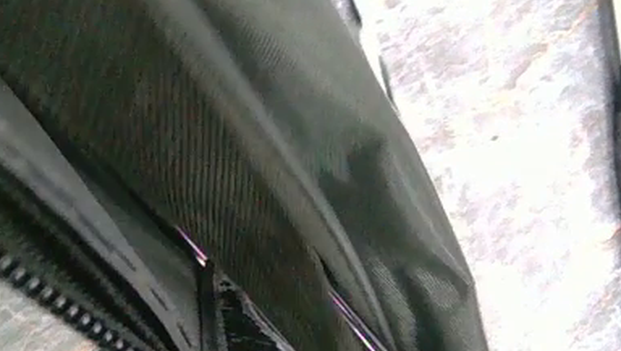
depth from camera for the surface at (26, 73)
10.3 cm
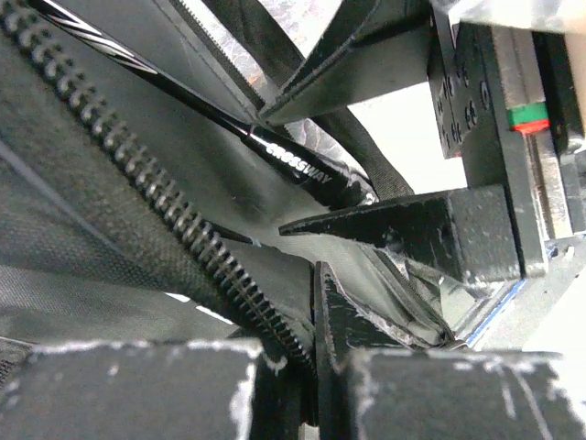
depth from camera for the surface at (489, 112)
9.3 cm
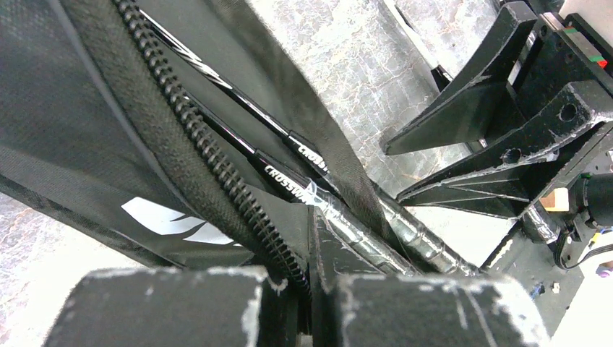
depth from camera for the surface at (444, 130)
22.7 cm
